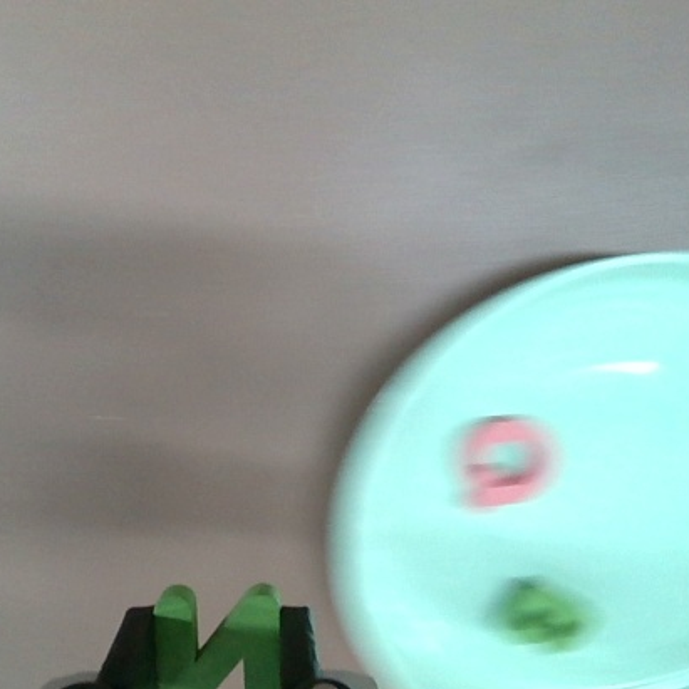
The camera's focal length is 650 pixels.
Would a person facing the camera need to reach to their right to get the pink-red letter at 505,463?
Answer:
no
If this photo were printed on thin paper and viewed from the printed side, on which side would the mint green plate at 669,403 be: right or left?
Answer:
right
